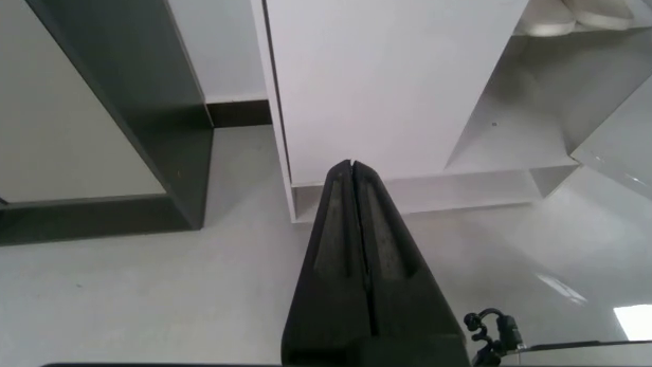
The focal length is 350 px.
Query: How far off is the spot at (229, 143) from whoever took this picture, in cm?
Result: I'd estimate 72.1 cm.
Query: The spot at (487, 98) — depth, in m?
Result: Estimated at 0.591 m.
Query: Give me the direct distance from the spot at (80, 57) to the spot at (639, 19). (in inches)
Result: 23.0 in or so.
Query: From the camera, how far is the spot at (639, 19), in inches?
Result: About 15.4 in.
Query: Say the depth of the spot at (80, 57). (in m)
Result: 0.309 m.
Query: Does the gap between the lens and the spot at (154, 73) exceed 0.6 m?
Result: No
